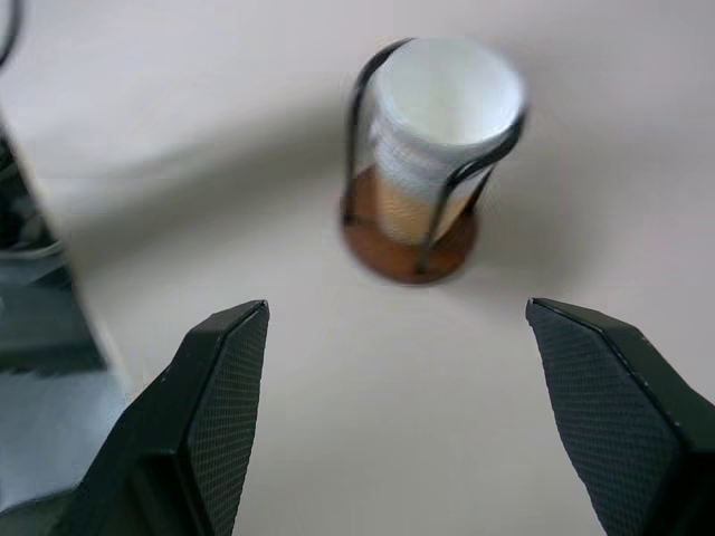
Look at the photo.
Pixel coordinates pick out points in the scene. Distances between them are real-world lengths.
Distance (the point at (578, 437), the point at (591, 441)): 4 mm
the holder z distance from camera: 319 mm
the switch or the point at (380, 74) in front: not in this picture
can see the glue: false
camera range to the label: can't see any label
